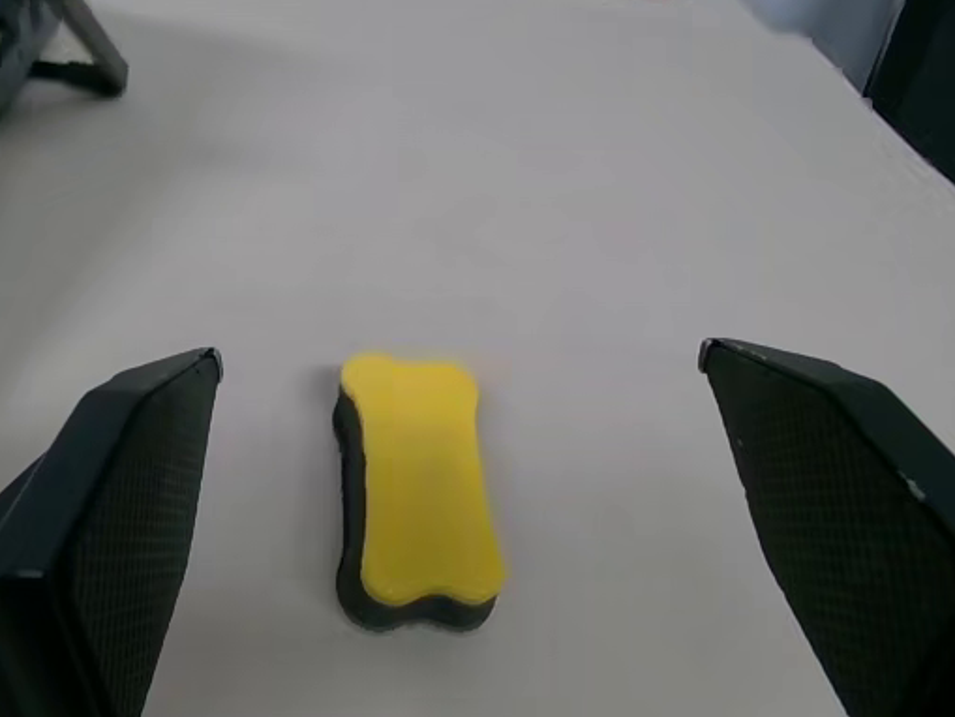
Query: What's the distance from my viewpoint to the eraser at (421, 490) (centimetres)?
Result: 18.2cm
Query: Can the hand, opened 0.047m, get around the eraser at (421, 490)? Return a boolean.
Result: True
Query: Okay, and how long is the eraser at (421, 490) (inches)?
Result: 2.7in
